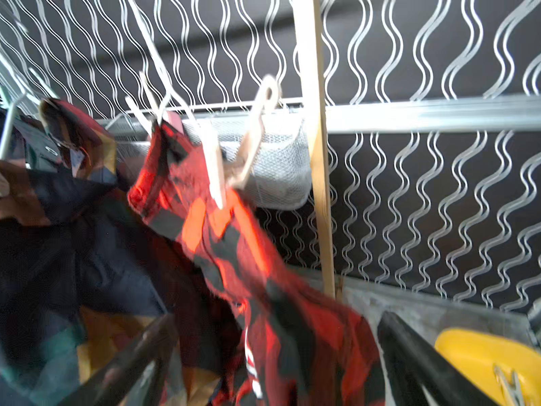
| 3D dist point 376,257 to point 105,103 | 28.7 inches. |
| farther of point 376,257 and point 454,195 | Point 376,257. |
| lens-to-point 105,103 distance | 21.9 inches. |
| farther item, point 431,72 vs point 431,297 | Point 431,297. |
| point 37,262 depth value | 7.7 inches. |
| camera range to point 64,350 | 7.6 inches. |
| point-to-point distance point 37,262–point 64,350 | 2.8 inches. |
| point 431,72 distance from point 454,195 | 7.8 inches. |
